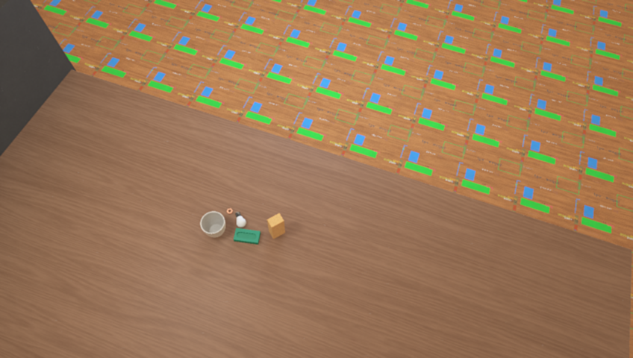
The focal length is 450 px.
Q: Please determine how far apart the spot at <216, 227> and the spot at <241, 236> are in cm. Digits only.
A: 7.4
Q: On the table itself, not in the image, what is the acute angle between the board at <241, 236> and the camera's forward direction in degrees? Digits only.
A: 86
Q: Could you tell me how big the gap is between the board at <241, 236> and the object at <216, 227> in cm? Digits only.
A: 2.6
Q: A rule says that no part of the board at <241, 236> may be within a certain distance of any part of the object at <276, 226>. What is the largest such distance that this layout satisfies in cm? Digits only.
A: 2.1
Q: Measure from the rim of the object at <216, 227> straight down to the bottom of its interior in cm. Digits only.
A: 5.2
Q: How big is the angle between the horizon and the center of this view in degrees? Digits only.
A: 62
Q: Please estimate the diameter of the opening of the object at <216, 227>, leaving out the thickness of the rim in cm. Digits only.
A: 5.5
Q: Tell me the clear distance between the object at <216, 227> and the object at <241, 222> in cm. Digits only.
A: 2.9
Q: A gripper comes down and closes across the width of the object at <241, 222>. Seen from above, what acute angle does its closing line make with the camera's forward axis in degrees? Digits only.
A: 67
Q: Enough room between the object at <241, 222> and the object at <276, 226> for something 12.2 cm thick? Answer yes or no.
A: No
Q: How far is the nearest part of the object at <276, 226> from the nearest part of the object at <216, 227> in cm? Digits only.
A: 10.5
